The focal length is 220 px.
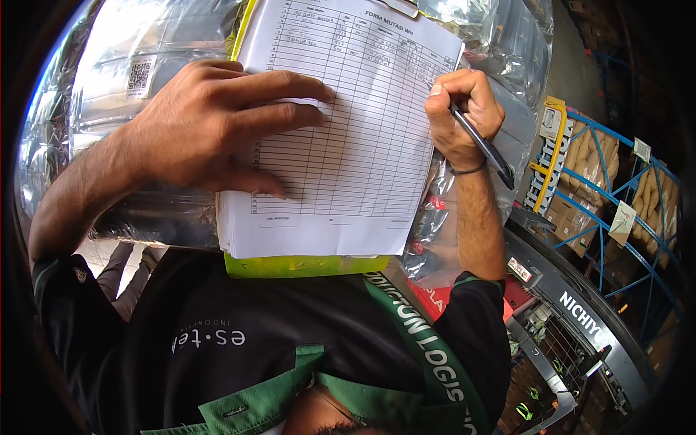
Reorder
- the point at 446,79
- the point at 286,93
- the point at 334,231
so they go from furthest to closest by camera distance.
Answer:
the point at 334,231 → the point at 446,79 → the point at 286,93

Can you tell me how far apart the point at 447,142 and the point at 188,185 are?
0.241 metres

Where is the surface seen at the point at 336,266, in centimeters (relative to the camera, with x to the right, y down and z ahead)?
(-2.4, 6.0, 28.8)

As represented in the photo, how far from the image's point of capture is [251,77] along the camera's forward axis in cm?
10.2

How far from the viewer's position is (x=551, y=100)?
6.800ft

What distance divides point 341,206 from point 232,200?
4.34 inches

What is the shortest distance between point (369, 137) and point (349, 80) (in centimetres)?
5.8

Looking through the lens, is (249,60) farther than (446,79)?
No

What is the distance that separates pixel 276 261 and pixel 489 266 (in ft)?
1.028

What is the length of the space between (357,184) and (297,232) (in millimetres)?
80

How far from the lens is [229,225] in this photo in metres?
0.193

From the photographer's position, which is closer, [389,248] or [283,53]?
[283,53]

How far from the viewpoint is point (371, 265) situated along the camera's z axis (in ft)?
1.035

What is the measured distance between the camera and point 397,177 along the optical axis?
0.778ft

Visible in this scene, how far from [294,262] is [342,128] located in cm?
16.5

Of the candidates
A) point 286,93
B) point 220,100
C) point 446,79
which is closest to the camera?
point 220,100

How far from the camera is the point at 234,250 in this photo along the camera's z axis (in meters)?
0.205

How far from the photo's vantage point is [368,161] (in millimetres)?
213

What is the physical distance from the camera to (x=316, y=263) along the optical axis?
0.901 ft

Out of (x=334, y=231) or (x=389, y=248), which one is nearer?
(x=334, y=231)

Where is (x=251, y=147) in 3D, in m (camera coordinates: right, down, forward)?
(-0.087, -0.061, 0.166)

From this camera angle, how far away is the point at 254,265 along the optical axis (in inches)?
9.54

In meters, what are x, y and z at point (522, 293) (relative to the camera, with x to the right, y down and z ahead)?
(1.364, 0.599, 1.372)
